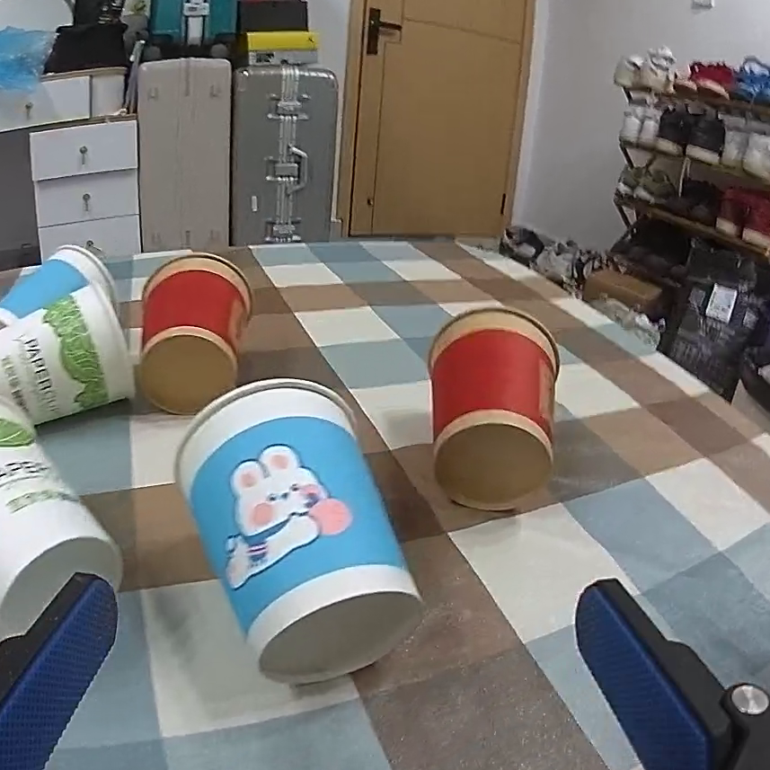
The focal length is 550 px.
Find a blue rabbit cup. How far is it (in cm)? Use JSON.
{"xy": [291, 525], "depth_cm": 15.5}
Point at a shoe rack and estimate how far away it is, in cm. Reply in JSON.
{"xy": [709, 152], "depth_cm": 132.2}
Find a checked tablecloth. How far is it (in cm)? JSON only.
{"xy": [449, 753], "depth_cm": 14.8}
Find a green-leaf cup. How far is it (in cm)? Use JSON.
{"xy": [55, 371], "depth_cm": 25.6}
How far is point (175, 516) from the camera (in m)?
0.233
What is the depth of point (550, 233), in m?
2.538
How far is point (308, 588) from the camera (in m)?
0.142
